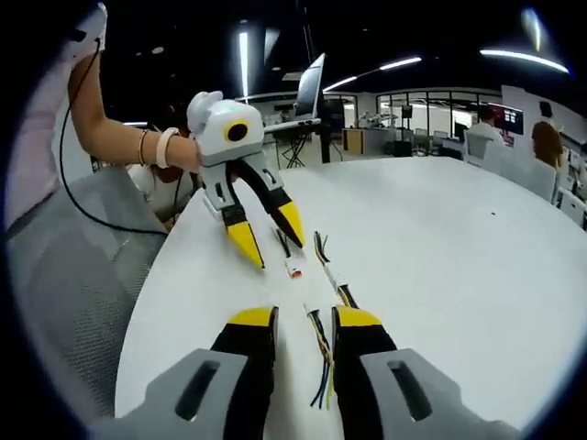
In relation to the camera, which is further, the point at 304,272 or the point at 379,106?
the point at 379,106

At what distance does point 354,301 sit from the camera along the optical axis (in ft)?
0.476

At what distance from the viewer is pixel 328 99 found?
16.509 feet

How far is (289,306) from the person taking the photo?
0.154 meters

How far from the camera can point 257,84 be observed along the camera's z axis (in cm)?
452.5

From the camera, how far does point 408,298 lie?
14.3 centimetres

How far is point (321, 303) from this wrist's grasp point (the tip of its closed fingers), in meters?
0.030

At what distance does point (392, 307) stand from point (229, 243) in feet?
0.691

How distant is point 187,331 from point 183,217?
0.284 meters

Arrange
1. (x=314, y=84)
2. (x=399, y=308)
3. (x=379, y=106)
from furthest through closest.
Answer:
1. (x=379, y=106)
2. (x=314, y=84)
3. (x=399, y=308)

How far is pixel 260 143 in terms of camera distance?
0.690 ft

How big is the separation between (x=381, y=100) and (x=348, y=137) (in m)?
2.443

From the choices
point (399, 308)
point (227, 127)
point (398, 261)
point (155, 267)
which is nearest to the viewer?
point (399, 308)

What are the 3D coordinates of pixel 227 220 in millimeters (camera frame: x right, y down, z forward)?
(-72, -3, 184)

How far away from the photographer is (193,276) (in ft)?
0.634

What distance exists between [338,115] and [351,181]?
18.789 ft

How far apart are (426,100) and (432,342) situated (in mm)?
6586

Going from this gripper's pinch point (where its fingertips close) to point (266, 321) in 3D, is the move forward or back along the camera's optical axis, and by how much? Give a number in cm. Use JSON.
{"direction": "back", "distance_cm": 3.4}

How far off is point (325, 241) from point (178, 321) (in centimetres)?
18.8

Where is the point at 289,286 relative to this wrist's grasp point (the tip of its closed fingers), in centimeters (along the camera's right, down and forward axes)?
(-2.2, 0.4, 4.8)

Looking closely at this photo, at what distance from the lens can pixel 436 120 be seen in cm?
397.5

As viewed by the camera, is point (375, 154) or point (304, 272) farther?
point (375, 154)

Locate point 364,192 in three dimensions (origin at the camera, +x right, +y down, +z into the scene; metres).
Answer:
(0.128, -0.061, 0.369)

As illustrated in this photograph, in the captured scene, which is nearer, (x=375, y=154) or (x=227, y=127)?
(x=227, y=127)

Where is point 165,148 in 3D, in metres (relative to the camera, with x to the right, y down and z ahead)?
(-0.188, -0.104, 0.208)

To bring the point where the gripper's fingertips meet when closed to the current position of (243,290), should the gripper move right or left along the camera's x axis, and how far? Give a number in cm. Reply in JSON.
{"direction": "left", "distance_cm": 6.6}

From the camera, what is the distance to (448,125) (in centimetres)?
364.5
